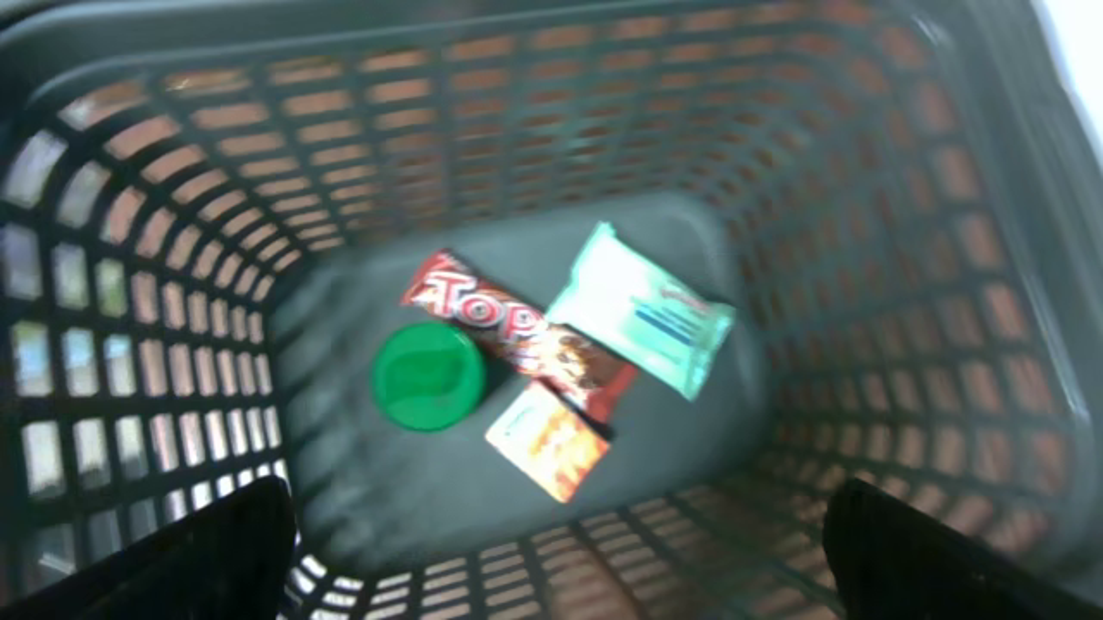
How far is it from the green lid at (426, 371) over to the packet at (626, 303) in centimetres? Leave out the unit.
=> 17
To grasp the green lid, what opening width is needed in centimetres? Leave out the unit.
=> 6
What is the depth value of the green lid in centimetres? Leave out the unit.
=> 33
